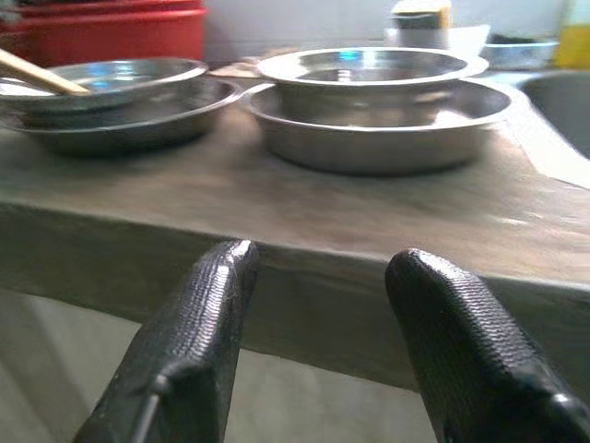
Question: What's the distance to the plate seen at 369,138 from the camera position? Answer in inches.
Answer: Approximately 7.3 in.

Question: How far does the camera sit from pixel 548,162? Answer in inches.
Answer: Approximately 9.0 in.

Question: Depth of pixel 467,235 from the viewer? Answer in inches.
Answer: Approximately 6.4 in.

Question: Assess if pixel 548,305 is at a larger distance from the camera than pixel 499,92. Write 1 for yes and 0 for no.
Answer: 0

Question: How far does the camera sit from pixel 121,96? Answer in inches.
Answer: Approximately 9.4 in.

Question: Quick one: depth of pixel 480,101? Answer in inches.
Answer: Approximately 10.5 in.

Question: Estimate the distance from the camera to pixel 545,251. Answer in inches.
Answer: Approximately 5.9 in.

Question: I'm wondering how far the plate seen at 369,138 is from pixel 480,101. Answer in inches.
Answer: Approximately 5.3 in.

